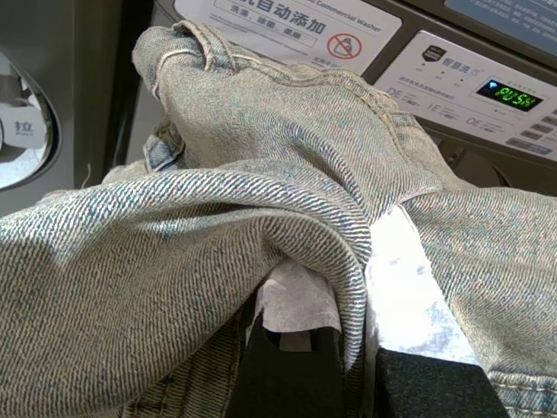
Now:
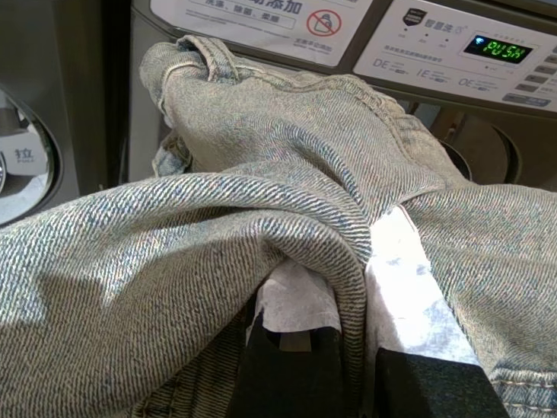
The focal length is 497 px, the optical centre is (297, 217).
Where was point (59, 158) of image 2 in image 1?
[58, 132]
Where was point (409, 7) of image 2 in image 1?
[430, 44]
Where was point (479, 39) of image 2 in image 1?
[492, 84]
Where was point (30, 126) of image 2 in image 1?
[31, 97]
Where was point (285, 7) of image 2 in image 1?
[309, 25]
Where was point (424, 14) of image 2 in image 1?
[443, 52]
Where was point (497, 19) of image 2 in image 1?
[513, 67]
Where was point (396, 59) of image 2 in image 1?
[410, 91]
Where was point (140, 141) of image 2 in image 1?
[143, 125]
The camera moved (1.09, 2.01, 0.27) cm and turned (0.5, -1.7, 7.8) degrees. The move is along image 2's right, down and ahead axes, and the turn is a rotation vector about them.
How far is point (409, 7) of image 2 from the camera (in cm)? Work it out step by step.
Match in image 1: (430, 44)
Lens distortion: small
Without the rotation = (430, 44) rotated by (-0.5, 1.7, -7.8) degrees = (421, 30)
Parallax in y = 30 − 7 = 23 px
Pixels from centre = 30 − 217 = -187 px
Depth = (focal length × move down − pixels from centre × move ahead) ÷ parallax = (497 × 2.01 − (-187) × 0.27) ÷ 23 = (998.97 − (-50.49)) ÷ 23 = 1049.46 ÷ 23 = 45.6 cm
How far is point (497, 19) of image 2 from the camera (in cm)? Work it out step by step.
Match in image 1: (513, 67)
Lens distortion: small
Without the rotation = (513, 67) rotated by (-0.5, 1.7, -7.8) degrees = (508, 41)
Parallax in y = 41 − 19 = 22 px
Pixels from centre = 41 − 217 = -176 px
Depth = (focal length × move down − pixels from centre × move ahead) ÷ parallax = (497 × 2.01 − (-176) × 0.27) ÷ 22 = (998.97 − (-47.52)) ÷ 22 = 1046.49 ÷ 22 = 47.6 cm
